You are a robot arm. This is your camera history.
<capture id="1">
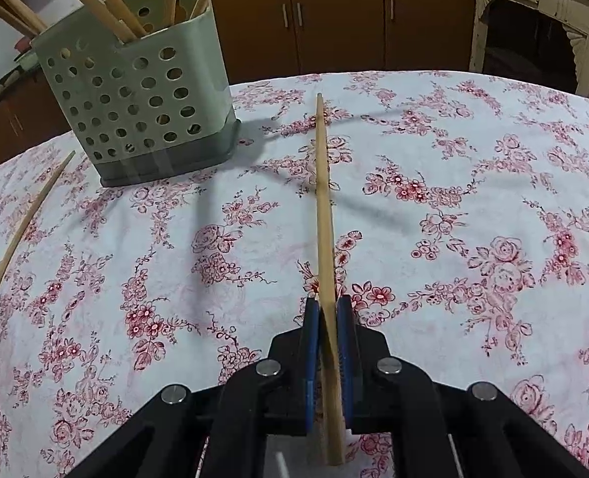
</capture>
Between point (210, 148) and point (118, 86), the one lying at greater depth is point (210, 148).
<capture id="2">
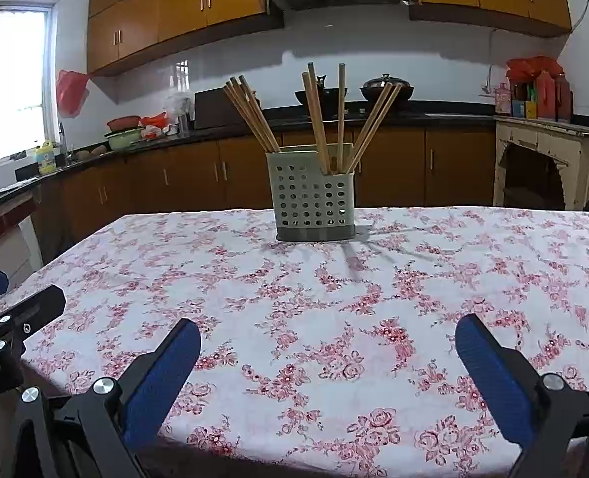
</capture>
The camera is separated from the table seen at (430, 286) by 34 cm.
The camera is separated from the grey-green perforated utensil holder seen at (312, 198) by 46 cm.
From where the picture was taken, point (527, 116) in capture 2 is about 149 cm away.
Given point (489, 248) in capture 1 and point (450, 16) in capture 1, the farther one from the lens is point (450, 16) in capture 1.
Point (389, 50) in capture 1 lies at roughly 112 cm from the camera.
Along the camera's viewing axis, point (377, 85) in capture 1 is 27 cm out.
